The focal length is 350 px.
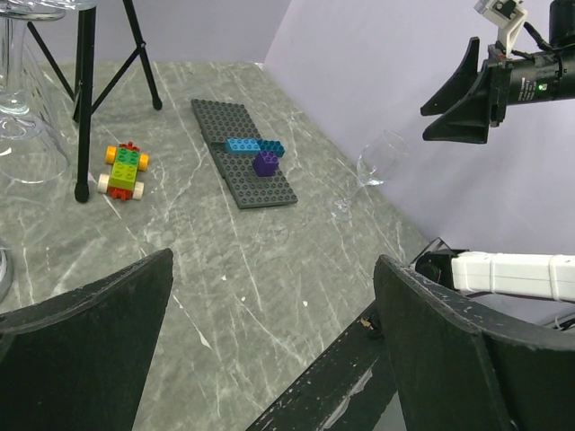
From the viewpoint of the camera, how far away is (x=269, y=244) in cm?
61.0

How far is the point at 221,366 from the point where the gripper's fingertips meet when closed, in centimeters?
35.1

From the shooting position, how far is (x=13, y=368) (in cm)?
6.3

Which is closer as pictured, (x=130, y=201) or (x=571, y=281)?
(x=571, y=281)

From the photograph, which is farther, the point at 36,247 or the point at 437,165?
the point at 437,165

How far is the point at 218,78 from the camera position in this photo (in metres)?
0.878

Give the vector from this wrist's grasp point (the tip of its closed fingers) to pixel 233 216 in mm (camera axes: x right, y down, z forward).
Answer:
(-86, -19, 463)

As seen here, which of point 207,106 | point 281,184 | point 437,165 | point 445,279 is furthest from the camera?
point 437,165

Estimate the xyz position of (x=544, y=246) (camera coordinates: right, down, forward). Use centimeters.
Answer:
(54.5, 6.1, 73.6)

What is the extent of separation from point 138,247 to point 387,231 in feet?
1.756

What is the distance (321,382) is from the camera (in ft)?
1.616

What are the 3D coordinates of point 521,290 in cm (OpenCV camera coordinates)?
(32.5, 10.0, 48.0)

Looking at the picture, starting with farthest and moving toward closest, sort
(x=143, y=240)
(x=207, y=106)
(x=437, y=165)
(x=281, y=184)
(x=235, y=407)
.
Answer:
(x=437, y=165) → (x=207, y=106) → (x=281, y=184) → (x=143, y=240) → (x=235, y=407)

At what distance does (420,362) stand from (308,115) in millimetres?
936

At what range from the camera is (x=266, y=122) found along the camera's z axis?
850 mm

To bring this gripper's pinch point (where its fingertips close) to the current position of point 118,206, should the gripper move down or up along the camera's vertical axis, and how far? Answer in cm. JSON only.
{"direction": "up", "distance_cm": 3.5}

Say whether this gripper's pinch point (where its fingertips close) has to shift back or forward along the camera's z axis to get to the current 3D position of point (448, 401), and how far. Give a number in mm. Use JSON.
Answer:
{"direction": "back", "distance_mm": 70}

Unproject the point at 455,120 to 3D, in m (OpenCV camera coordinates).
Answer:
(0.221, -0.126, 0.455)

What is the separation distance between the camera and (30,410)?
0.230 feet

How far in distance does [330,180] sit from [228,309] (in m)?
0.427

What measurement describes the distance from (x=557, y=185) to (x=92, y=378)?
847mm

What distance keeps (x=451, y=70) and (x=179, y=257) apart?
2.206 ft

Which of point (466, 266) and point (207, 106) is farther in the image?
point (207, 106)

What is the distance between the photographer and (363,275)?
670 millimetres

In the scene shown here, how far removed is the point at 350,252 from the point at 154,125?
17.75 inches

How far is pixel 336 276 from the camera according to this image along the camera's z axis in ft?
2.094

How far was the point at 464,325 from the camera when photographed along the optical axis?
0.076m
